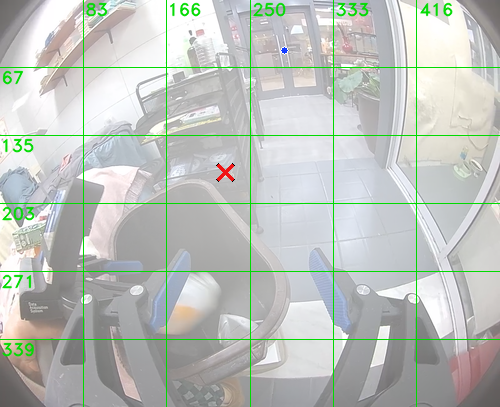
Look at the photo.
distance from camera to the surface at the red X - 71.6 cm
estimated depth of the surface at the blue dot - 299.0 cm
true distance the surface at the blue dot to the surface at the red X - 382.5 cm
